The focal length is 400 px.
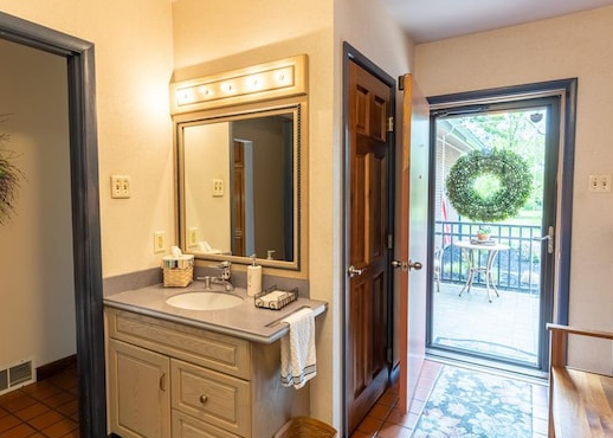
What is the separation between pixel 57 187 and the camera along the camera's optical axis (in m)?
2.67

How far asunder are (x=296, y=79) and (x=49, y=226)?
2040 mm

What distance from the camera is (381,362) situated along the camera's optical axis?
8.65 ft

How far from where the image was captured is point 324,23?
1786 millimetres

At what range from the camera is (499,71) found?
277 cm

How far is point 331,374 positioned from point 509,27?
248cm

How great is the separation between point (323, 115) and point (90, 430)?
74.2 inches

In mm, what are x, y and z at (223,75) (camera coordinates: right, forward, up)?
(-430, 2006, 737)

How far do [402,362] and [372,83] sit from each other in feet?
5.13

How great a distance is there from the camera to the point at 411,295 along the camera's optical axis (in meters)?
2.45

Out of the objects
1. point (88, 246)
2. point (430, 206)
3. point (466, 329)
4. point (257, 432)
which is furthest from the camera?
point (466, 329)

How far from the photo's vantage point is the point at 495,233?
5.47 meters

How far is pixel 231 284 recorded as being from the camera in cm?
210

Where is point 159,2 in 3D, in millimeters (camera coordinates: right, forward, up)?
(-823, 2150, 1203)

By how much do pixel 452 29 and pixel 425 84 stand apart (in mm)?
412

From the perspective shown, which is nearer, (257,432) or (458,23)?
(257,432)

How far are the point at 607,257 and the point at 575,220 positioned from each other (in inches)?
10.7

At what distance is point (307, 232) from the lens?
1.89 meters

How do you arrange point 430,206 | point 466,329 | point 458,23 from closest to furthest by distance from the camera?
point 458,23
point 430,206
point 466,329

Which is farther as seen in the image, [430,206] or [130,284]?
[430,206]

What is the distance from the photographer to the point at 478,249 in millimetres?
4830

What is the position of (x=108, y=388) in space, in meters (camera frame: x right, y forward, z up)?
(-0.99, 1.93, -0.85)

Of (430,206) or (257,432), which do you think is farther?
(430,206)
